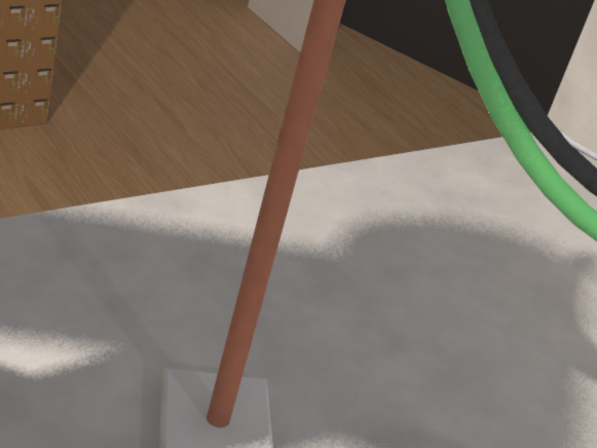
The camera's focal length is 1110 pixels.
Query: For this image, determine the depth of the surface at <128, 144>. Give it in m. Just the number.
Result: 2.553
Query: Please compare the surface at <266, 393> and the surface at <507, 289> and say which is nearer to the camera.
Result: surface at <266, 393>
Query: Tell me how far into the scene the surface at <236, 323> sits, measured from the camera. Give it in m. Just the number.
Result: 0.612
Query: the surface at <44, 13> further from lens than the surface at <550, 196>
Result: Yes.
